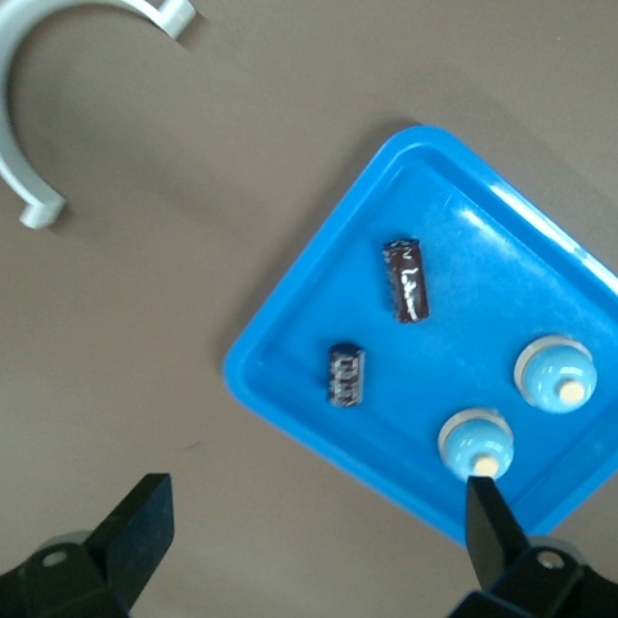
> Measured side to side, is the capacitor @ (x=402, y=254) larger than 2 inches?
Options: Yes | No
No
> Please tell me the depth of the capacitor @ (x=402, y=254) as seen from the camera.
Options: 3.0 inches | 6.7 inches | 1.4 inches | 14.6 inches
14.6 inches
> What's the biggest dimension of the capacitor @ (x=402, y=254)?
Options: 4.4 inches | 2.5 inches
2.5 inches
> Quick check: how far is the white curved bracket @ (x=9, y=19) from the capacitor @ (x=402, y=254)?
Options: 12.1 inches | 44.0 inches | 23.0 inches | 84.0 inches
12.1 inches
